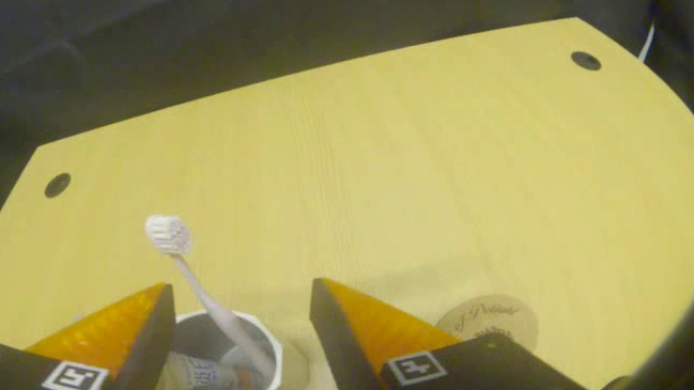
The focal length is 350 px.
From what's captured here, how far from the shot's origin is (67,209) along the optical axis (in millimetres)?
386

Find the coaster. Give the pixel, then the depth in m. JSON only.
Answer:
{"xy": [489, 317], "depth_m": 0.245}

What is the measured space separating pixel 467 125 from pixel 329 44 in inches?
10.61

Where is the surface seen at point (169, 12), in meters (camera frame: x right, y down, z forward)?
(-0.254, -0.327, 0.428)

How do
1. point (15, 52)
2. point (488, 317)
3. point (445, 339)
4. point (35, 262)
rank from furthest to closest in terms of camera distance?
point (15, 52) > point (35, 262) > point (488, 317) > point (445, 339)

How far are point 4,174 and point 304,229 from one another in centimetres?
84.5

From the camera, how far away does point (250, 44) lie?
1.628 feet

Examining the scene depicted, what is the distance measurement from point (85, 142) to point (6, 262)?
30.1 cm

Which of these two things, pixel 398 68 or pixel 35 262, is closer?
pixel 35 262

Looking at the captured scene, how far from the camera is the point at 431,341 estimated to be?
4.24 inches

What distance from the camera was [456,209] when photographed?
12.68 inches

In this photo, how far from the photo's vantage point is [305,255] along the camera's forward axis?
317 mm

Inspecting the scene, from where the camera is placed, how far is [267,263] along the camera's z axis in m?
0.317

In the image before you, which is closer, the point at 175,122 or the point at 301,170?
the point at 301,170

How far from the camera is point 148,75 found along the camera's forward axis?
1.693 ft

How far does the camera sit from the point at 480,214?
0.313 meters

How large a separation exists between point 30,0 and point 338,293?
2.288ft

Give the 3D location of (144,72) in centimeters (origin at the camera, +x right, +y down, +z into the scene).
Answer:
(-34.3, -25.0, 51.0)

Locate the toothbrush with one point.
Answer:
(226, 315)
